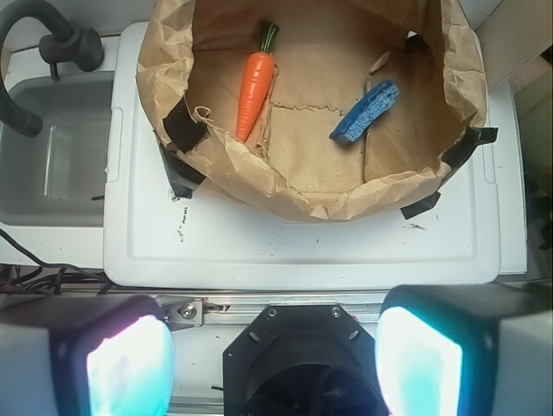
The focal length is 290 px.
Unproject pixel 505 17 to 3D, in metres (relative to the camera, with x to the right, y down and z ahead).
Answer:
(0.247, -0.198, 0.251)

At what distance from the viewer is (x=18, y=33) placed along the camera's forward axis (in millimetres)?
308

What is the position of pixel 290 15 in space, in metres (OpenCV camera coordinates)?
(0.028, -0.202, 0.282)

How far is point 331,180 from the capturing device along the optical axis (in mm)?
292

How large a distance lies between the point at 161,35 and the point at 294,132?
6.01 inches

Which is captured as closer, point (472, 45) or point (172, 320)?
point (472, 45)

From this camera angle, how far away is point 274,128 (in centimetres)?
29.8

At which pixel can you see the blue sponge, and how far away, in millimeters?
[366, 113], 268 millimeters

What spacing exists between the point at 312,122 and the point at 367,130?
5.6 cm

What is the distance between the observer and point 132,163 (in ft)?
0.986

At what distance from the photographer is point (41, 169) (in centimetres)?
31.9

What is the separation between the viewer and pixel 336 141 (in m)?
0.296

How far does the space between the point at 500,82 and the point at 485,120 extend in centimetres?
14.9

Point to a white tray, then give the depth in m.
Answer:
(303, 252), 0.287 m

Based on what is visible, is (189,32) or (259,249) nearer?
(189,32)

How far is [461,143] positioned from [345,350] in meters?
0.187

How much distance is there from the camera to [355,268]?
0.932ft

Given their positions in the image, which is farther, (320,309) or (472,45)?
(320,309)

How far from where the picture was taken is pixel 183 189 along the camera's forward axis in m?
0.281

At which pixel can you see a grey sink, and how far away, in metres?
(52,165), 0.320 metres
